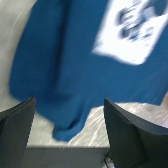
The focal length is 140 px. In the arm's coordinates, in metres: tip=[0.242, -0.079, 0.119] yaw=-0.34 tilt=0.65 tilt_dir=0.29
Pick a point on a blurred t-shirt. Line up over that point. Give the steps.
Blurred t-shirt: at (68, 63)
Where the gripper would land: (39, 69)
Error right in the picture ≈ 0.054 m
Error up in the picture ≈ 0.001 m
Picture right, in the arm's axes = (cos(yaw), sin(yaw)) = (cos(-0.34), sin(-0.34)) = (0.943, -0.333)
Picture up, in the arm's axes = (-sin(yaw), cos(yaw)) = (0.333, 0.943)
Move = error right · picture right + error up · picture up = 0.054 · (0.943, -0.333) + 0.001 · (0.333, 0.943) = (0.051, -0.017) m
New position = tip + move = (0.242, -0.079) + (0.051, -0.017) = (0.293, -0.096) m
Distance to move = √(0.051² + (-0.017)²) = 0.054 m
Already lined up (within 0.02 m)? 0.054 ≥ 0.02, so no
